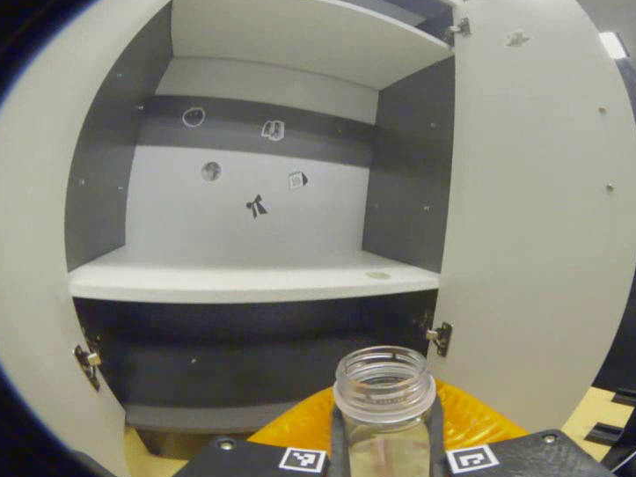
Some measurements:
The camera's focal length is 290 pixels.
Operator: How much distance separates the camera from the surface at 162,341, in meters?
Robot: About 0.454 m
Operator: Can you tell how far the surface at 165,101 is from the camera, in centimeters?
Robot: About 45.6 cm
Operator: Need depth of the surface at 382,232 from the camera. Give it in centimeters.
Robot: About 57.3 cm
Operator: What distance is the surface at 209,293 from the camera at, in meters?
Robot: About 0.289 m
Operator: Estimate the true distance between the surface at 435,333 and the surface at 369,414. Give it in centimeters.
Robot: About 34.1 cm
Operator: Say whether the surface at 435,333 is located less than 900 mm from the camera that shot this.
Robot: Yep
